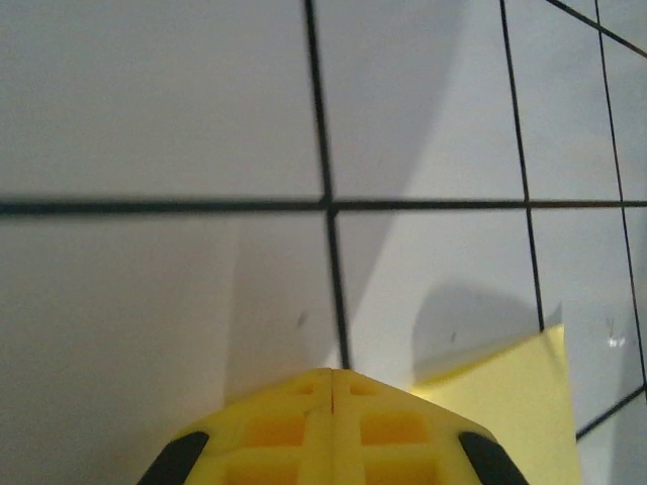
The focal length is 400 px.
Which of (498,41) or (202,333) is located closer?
(202,333)

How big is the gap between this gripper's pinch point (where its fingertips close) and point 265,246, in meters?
0.037

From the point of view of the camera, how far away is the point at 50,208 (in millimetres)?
71

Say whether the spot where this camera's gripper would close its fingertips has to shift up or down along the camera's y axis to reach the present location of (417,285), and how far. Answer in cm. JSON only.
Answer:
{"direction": "up", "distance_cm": 2.2}

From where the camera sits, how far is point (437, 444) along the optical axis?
0.202 ft

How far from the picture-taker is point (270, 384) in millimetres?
92

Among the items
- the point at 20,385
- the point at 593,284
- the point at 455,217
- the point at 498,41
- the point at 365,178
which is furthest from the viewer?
the point at 593,284

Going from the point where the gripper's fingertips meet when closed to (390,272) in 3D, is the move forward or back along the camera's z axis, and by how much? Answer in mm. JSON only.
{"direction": "forward", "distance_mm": 22}

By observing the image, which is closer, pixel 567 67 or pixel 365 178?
pixel 365 178

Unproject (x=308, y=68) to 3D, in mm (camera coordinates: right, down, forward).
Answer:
(-3, -47, 106)

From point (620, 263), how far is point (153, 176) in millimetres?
234

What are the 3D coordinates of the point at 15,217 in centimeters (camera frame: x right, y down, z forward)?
(-5.3, -0.5, 6.8)

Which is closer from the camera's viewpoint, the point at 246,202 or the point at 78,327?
the point at 78,327

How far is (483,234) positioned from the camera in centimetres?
14.3

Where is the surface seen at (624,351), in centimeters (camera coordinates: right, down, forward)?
(15.5, 5.5, 20.3)

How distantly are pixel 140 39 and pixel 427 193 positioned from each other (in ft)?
0.290

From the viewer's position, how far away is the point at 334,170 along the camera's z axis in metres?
0.107

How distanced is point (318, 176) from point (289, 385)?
0.052 m

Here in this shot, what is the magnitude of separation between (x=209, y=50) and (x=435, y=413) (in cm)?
8.9

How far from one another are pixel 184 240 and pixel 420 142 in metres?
0.081

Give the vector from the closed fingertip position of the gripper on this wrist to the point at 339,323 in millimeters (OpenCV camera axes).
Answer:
(3, -14, 10)

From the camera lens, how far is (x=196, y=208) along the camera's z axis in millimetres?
86

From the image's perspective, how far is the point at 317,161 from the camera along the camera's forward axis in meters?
0.105

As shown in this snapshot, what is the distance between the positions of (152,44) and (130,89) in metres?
0.012

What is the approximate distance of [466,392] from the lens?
13.0cm

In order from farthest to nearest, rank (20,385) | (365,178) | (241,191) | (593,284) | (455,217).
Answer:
1. (593,284)
2. (455,217)
3. (365,178)
4. (241,191)
5. (20,385)

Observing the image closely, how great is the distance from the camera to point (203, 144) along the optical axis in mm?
88
